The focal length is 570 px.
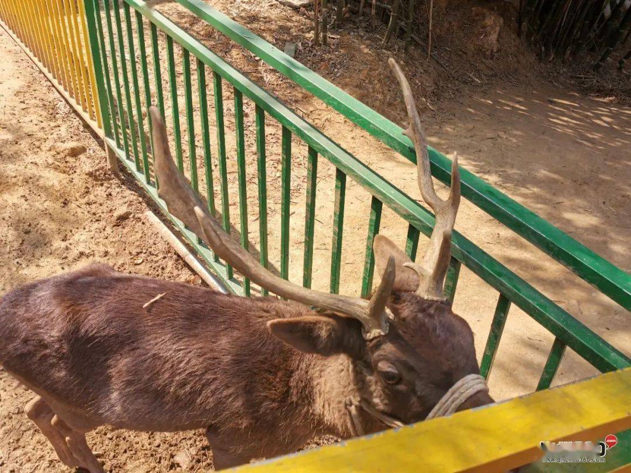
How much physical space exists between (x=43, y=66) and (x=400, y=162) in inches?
159

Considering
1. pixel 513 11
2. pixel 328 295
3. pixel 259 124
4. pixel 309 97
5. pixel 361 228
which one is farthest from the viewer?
pixel 513 11

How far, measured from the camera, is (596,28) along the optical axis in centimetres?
959

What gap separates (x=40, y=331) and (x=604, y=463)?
2.51 meters

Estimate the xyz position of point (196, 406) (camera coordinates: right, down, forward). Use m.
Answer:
(-0.57, 0.81, 2.73)

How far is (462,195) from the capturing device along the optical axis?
2336mm

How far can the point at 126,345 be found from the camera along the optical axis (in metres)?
2.78

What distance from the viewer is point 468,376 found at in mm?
2061

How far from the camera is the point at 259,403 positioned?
2688 millimetres

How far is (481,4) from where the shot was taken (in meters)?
8.95

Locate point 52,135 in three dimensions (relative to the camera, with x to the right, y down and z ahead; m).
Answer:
(-2.63, -1.01, 5.70)

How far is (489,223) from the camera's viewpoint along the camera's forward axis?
18.6 ft

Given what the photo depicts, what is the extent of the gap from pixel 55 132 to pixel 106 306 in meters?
3.59

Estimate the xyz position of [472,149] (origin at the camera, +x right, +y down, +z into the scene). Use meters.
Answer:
(1.92, -1.07, 6.96)

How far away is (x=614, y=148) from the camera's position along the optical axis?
7.20 meters

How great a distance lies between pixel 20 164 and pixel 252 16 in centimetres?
394

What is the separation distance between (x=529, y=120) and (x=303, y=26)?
3325 mm

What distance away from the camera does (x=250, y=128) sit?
6.61m

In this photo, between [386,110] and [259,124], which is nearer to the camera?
[259,124]

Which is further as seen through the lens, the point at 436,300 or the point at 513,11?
the point at 513,11

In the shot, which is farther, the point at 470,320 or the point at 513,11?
the point at 513,11

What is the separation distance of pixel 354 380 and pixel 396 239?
3021 mm

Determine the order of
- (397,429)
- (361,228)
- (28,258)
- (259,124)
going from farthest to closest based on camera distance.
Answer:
(361,228) → (28,258) → (259,124) → (397,429)
